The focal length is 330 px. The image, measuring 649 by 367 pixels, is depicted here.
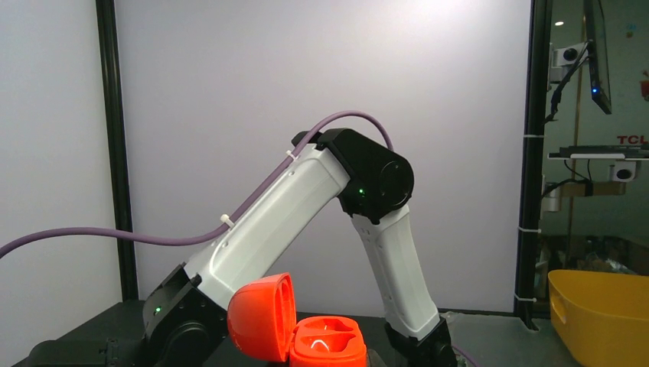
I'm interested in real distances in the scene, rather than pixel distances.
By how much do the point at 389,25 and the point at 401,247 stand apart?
55.4 cm

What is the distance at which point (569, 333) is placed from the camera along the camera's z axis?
0.600m

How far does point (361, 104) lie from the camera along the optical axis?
2.566 ft

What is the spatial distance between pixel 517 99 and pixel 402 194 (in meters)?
0.517

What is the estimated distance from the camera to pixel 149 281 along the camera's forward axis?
941 millimetres

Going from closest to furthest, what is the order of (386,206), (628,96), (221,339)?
(221,339), (386,206), (628,96)

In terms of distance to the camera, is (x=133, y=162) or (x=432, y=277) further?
(x=133, y=162)

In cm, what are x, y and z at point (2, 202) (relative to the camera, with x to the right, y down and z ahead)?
(-61.5, 3.2, 62.5)

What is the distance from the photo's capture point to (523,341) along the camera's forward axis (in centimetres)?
66.3

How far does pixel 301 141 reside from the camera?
0.367 meters

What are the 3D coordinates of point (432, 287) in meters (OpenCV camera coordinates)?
(0.257, 0.249, 0.814)

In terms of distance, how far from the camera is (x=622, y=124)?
7.049 feet

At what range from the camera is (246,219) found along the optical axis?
0.313m

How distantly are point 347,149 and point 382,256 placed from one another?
6.02 inches

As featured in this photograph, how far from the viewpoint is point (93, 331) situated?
76.3 centimetres

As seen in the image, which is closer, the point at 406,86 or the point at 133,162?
the point at 406,86

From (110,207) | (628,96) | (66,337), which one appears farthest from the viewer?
(628,96)

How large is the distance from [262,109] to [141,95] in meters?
0.334

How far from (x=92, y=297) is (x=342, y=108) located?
30.87 inches

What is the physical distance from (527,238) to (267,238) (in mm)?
644

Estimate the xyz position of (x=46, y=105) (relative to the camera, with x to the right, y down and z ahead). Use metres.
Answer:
(-0.600, -0.172, 0.703)

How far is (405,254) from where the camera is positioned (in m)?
0.416
